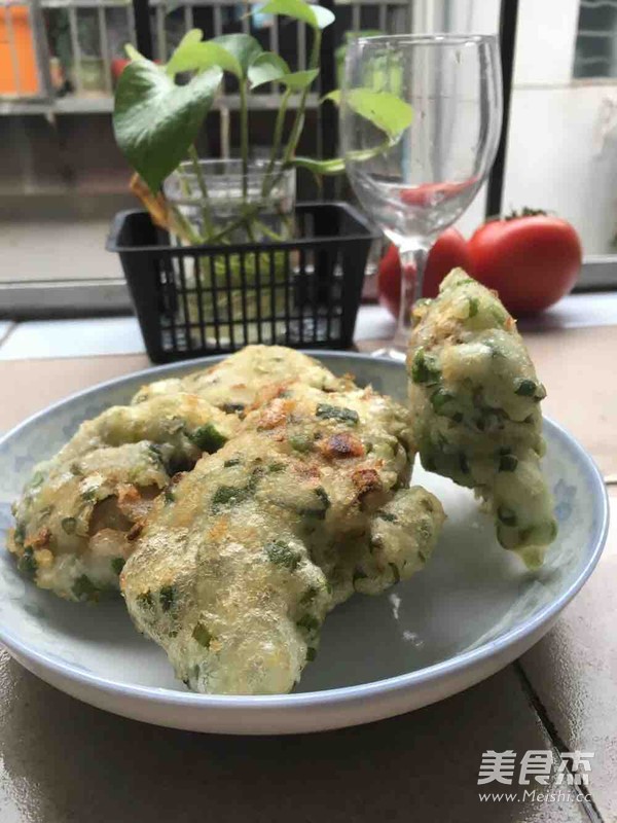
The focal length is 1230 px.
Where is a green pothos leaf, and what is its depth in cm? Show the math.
Position in the image: (159, 117)
Edges: (140, 175), (172, 78)
Span in the image = √((172 − 140)² + (175 − 78)²) = 102 px
Actual span ≈ 4.7 cm
Distance = focal length × actual span ÷ span in the image = 1230 × 4.7 ÷ 102 = 56.7 cm
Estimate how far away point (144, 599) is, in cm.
39.2
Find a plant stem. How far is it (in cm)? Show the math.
Position in the image: (297, 117)
Edges: (264, 195), (320, 31)
Span in the image = √((320 − 264)² + (195 − 31)²) = 173 px
Actual span ≈ 9.3 cm
Distance = focal length × actual span ÷ span in the image = 1230 × 9.3 ÷ 173 = 66.1 cm
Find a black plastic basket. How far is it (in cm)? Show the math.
Position in the image: (247, 285)
Edges: (132, 293), (362, 277)
Span in the image = √((362 − 132)² + (293 − 277)²) = 231 px
Actual span ≈ 12.1 cm
Distance = focal length × actual span ÷ span in the image = 1230 × 12.1 ÷ 231 = 64.4 cm
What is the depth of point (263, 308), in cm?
65.1
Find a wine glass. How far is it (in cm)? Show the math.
Position in the image: (427, 145)
Edges: (396, 355), (436, 34)
Span in the image = √((436 − 396)² + (355 − 34)²) = 323 px
Actual span ≈ 15.9 cm
Distance = focal length × actual span ÷ span in the image = 1230 × 15.9 ÷ 323 = 60.5 cm
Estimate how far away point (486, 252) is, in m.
0.725
